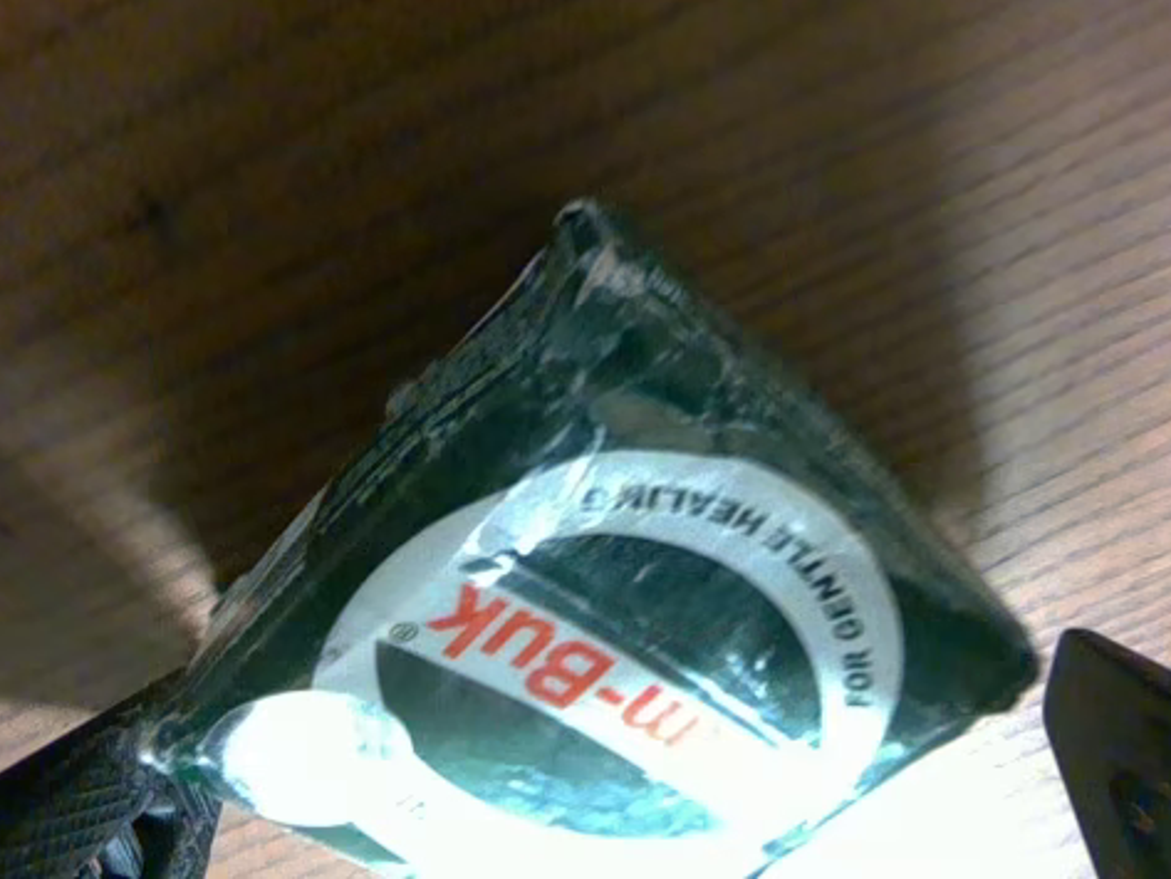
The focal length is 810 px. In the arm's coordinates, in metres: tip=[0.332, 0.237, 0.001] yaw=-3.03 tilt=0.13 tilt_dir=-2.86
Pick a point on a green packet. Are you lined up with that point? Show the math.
Green packet: pixel (610, 630)
Where the gripper would land: (614, 724)
Error right in the picture ~ -0.002 m
Error up in the picture ~ 0.023 m
Picture right, in the arm's axes = (cos(yaw), sin(yaw)) = (cos(-3.03), sin(-3.03)) = (-0.994, -0.111)
Picture up, in the arm's axes = (-sin(yaw), cos(yaw)) = (0.111, -0.994)
Move = error right * picture right + error up * picture up = -0.002 * (-0.994, -0.111) + 0.023 * (0.111, -0.994) = (0.005, -0.023) m
Goal = tip + move = (0.332, 0.237) + (0.005, -0.023) = (0.337, 0.214) m
Length of the move = sqrt(0.005**2 + (-0.023)**2) = 0.024 m
Lined up (within 0.02 m)? 0.024 >= 0.02, so no
